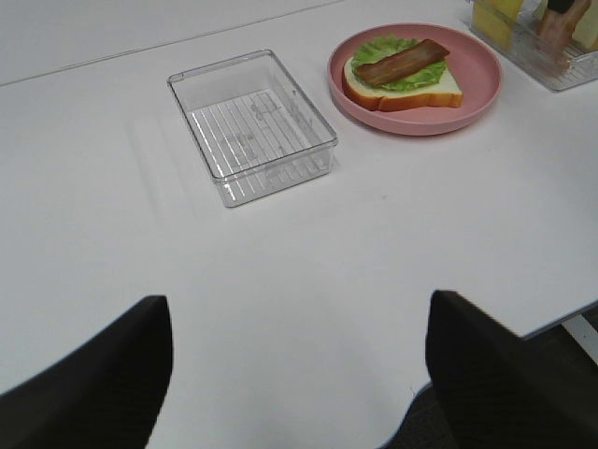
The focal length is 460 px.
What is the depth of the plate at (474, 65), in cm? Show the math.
True size ≈ 20.3 cm
Opposite edges: (329, 79), (501, 79)
Apparent size = 501 − 329 = 172 px
Distance from the camera = focal length × true size / apparent size = 460 × 20.3 / 172 = 54.3 cm
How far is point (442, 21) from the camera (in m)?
0.695
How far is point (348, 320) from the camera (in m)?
0.386
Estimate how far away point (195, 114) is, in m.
0.573
